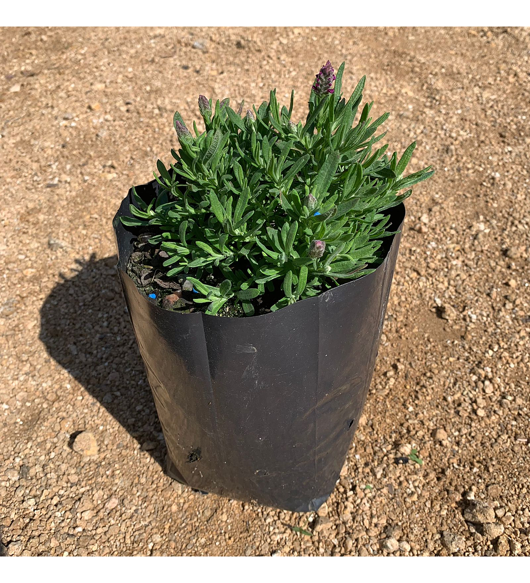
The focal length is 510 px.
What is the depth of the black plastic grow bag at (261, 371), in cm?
34.1
